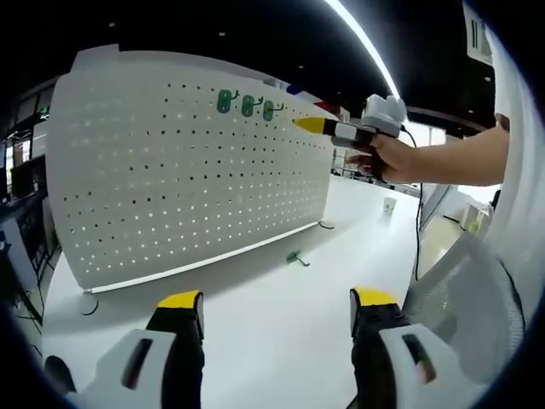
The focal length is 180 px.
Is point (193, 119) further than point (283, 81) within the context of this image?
No

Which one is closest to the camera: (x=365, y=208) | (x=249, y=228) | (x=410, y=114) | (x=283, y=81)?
(x=249, y=228)

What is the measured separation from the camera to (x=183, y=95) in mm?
214

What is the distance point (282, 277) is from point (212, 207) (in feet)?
0.63

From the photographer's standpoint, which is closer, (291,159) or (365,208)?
(291,159)

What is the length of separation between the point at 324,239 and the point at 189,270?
37.3cm

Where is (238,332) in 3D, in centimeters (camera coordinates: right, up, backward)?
(-5.3, -17.6, -20.7)

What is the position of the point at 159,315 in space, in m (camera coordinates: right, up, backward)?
(-0.061, -0.057, -0.068)

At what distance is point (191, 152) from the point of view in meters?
0.26

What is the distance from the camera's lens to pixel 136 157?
199mm

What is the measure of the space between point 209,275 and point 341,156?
188.80 inches

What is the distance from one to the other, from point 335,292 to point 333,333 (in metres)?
0.10

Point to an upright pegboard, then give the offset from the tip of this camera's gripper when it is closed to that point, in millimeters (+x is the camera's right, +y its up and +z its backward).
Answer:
(170, 170), offset (-163, 110, -122)

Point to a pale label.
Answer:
(478,36)

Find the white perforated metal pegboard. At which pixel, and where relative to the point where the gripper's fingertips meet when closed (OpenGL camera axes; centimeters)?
(187, 170), offset (-14.2, 11.2, -14.3)

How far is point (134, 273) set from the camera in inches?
9.24

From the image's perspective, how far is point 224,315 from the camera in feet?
0.76

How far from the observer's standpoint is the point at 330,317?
0.24 meters

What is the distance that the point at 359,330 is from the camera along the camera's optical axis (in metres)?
0.07

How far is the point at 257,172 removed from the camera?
0.37 meters
